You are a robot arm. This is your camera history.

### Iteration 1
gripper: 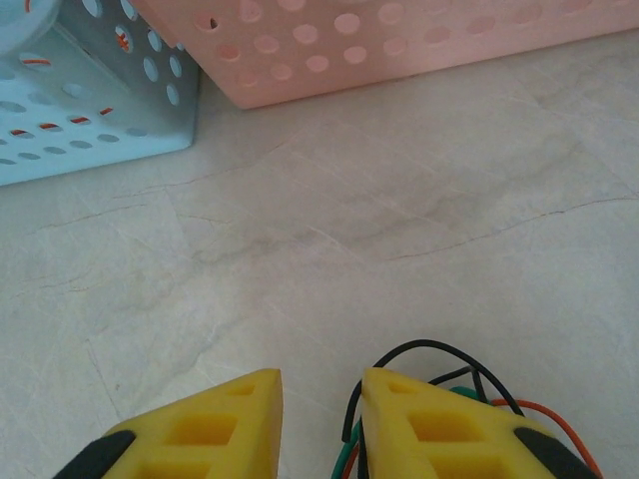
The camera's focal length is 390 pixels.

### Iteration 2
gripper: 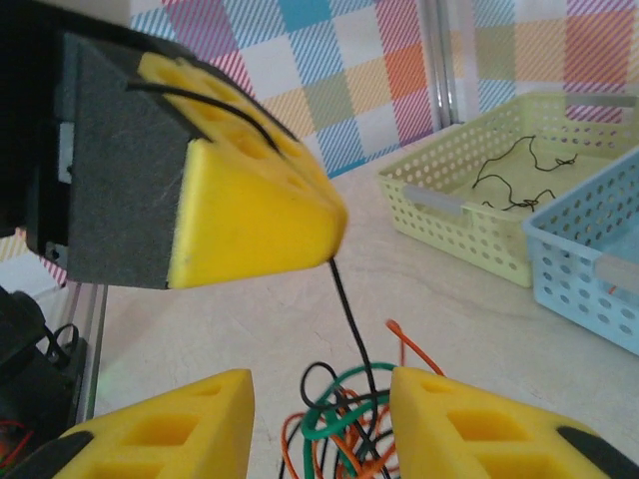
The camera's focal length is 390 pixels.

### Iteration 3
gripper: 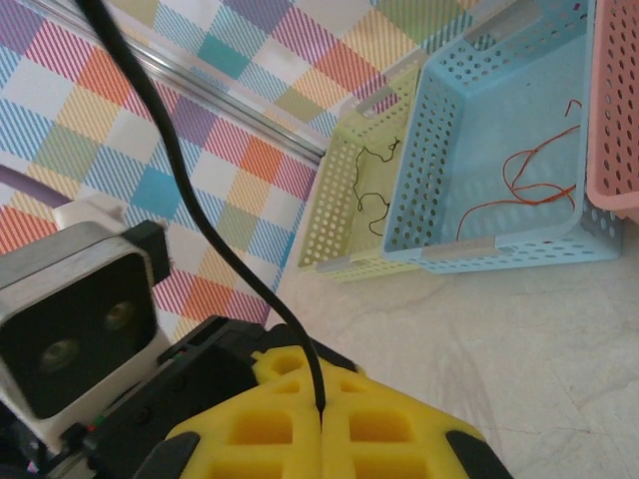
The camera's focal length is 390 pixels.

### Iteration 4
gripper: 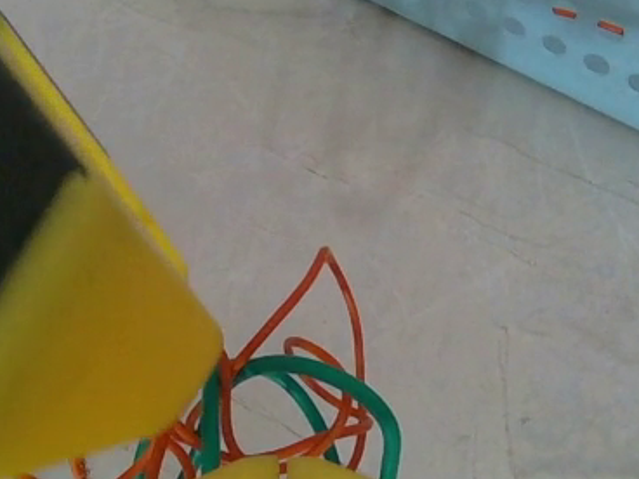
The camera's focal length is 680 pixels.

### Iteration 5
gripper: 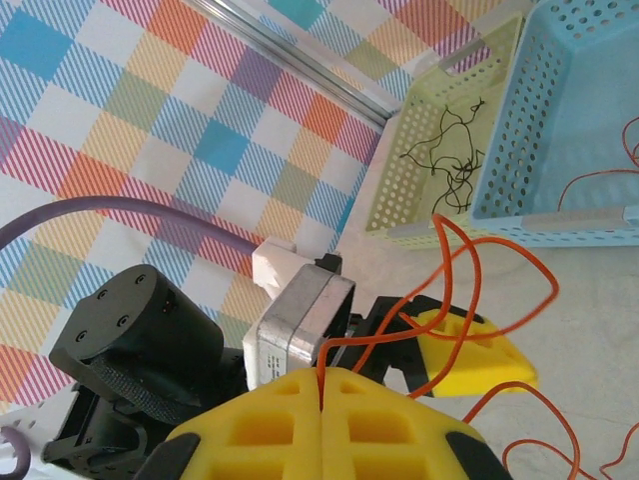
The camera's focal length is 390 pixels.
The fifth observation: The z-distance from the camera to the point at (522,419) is 35.8 cm.
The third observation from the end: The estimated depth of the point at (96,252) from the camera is 11.0 cm.
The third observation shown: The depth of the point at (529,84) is 46.0 cm.
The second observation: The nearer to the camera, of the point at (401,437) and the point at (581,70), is the point at (401,437).
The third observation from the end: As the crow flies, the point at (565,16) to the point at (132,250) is 49.6 cm.
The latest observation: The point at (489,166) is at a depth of 41.5 cm.
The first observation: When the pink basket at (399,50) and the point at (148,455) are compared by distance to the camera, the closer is the point at (148,455).
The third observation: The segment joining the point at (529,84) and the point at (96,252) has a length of 50.8 cm.
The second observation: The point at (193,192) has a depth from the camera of 7.9 cm.
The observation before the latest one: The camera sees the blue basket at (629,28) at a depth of 19.9 cm.
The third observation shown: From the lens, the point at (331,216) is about 66.0 cm away.
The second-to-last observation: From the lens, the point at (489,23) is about 23.5 cm away.
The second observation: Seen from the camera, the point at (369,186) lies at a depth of 64.5 cm.
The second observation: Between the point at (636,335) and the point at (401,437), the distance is 27.3 cm.
